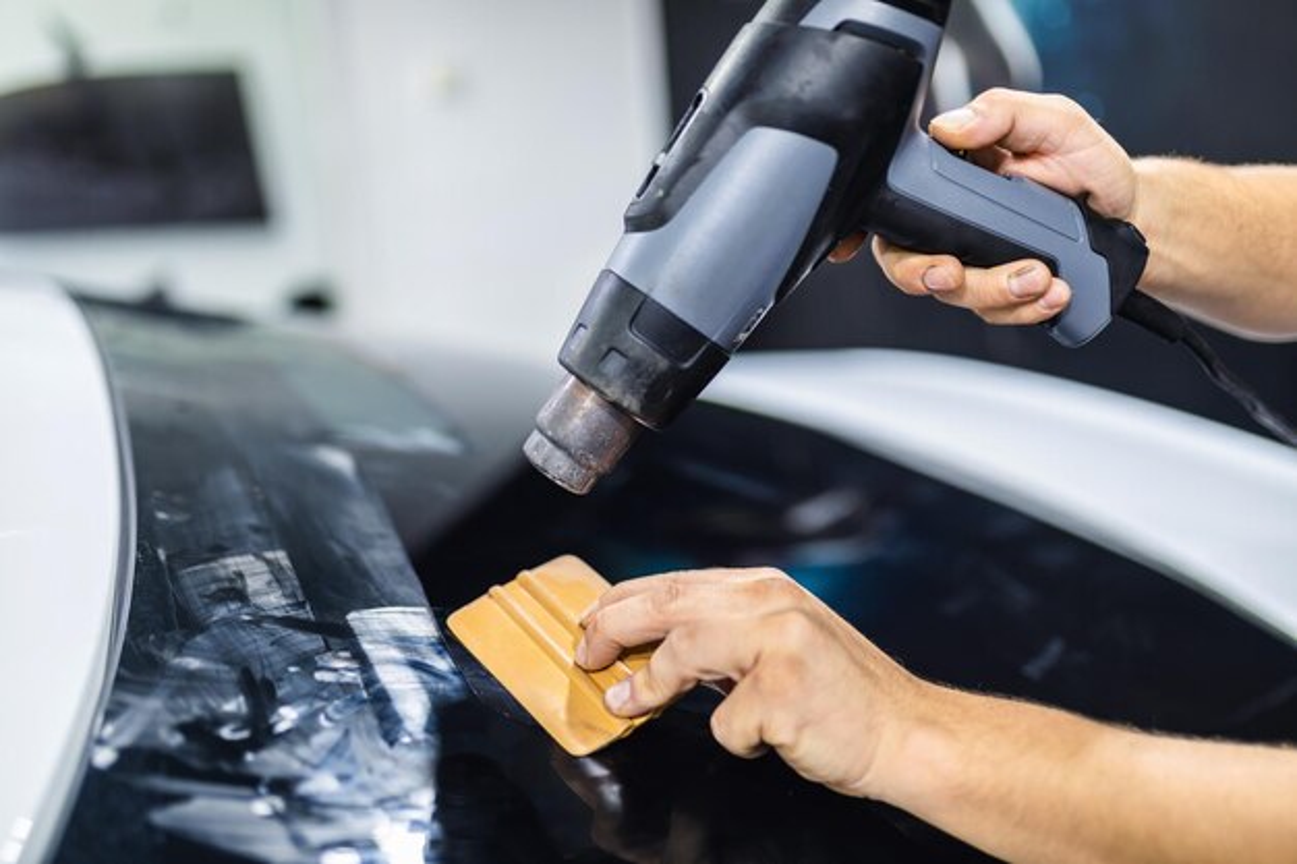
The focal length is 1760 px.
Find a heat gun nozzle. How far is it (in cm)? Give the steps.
Pixel: (579, 438)
Opposite edges: (550, 477), (608, 400)
Span in pixels = sqrt((608 - 550)^2 + (477 - 400)^2) = 96 px
Physical span: about 4.5 cm
Depth = focal length * physical span / span in pixels = 1760 * 4.5 / 96 = 82.5 cm
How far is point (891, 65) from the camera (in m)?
0.794
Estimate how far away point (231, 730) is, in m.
0.705
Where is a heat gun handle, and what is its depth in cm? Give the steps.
Pixel: (1010, 231)
Opposite edges: (887, 175), (1134, 286)
Span in pixels = sqrt((1134 - 887)^2 + (286 - 175)^2) = 271 px
Physical span: about 13.6 cm
Depth = focal length * physical span / span in pixels = 1760 * 13.6 / 271 = 88.3 cm
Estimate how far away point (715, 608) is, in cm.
75.9
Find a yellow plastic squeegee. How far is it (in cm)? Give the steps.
Pixel: (548, 649)
Opposite edges: (506, 585), (608, 744)
Span in pixels = sqrt((608 - 506)^2 + (744 - 585)^2) = 189 px
Physical span: about 8.7 cm
Depth = focal length * physical span / span in pixels = 1760 * 8.7 / 189 = 81.0 cm
